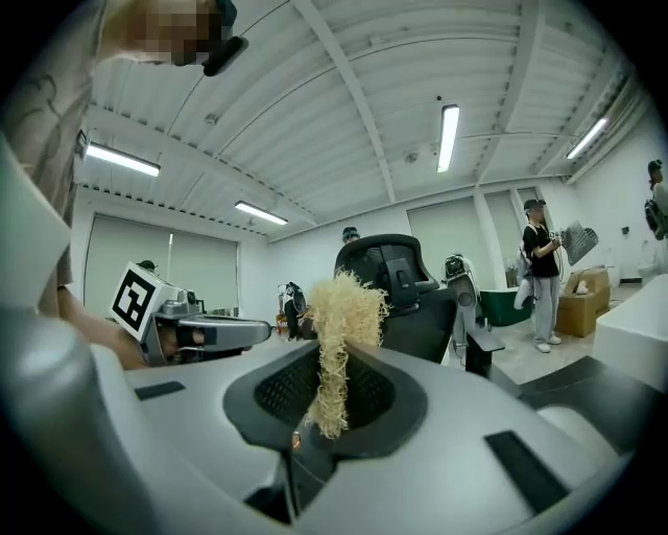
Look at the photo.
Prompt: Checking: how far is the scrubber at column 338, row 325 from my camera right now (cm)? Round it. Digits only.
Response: 10

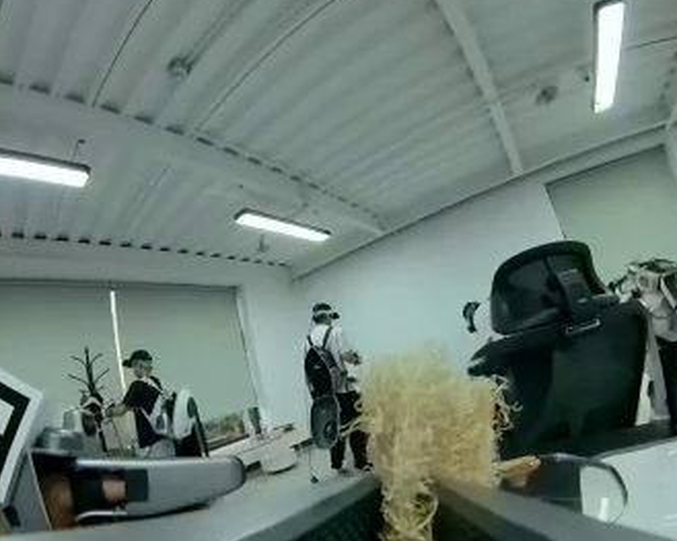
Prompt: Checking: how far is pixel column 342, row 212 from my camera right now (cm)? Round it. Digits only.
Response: 383

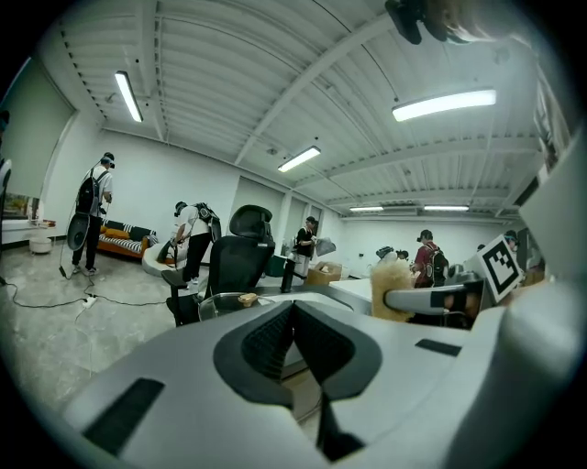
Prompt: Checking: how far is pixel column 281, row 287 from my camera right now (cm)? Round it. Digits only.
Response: 76

